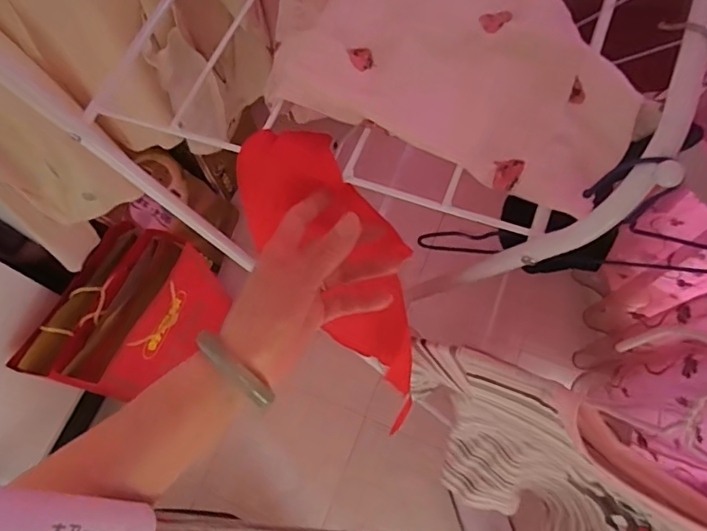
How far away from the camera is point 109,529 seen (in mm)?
286

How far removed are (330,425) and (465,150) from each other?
3.240 feet

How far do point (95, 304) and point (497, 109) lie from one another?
845 mm

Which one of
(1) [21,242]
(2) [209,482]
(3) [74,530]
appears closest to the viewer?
(3) [74,530]

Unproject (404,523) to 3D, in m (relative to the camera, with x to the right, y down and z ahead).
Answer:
(0.108, 0.552, 1.152)

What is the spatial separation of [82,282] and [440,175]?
832 millimetres

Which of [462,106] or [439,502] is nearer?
[462,106]

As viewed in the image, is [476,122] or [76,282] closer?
[476,122]

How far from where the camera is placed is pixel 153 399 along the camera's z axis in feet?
1.088

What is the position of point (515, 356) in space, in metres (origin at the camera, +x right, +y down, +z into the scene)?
(0.382, 0.214, 1.276)

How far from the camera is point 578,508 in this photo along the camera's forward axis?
0.686 m

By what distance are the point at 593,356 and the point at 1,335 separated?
120.4cm

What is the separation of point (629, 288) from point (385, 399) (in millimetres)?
582

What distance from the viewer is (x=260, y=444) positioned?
1294mm

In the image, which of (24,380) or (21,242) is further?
(21,242)

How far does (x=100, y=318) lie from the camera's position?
3.269 feet

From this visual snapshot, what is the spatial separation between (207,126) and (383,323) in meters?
0.488

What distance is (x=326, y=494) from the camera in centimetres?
123.3

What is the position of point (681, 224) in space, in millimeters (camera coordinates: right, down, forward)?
(590, -73, 979)

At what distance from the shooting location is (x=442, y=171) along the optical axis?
1.394 ft

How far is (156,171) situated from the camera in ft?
4.029

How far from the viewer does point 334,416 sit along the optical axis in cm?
128.9

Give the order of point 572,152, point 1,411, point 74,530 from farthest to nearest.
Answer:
point 1,411 → point 572,152 → point 74,530
